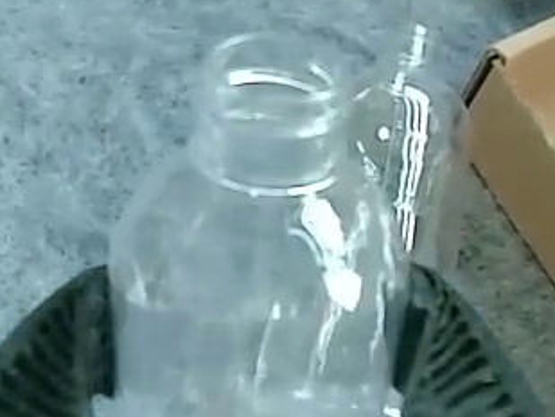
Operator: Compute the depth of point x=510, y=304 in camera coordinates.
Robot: 0.222 metres.
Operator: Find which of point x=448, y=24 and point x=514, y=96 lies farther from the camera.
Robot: Point x=448, y=24.
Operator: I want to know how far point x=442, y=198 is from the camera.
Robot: 0.230 metres.
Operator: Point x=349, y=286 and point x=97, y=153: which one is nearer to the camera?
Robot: Point x=349, y=286.
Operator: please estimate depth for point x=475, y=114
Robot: 0.222 metres.
